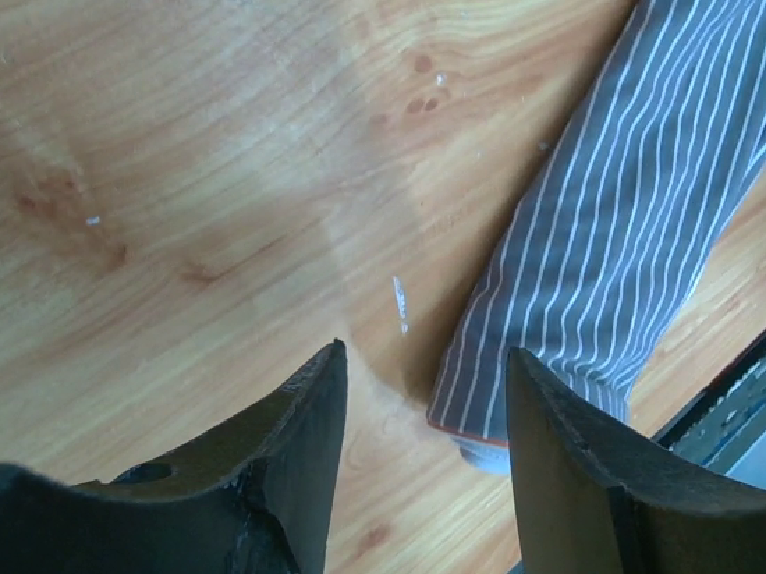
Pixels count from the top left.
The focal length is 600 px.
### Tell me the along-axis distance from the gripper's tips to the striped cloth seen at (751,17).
0.123 m

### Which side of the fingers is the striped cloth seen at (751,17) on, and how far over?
0.112 m right

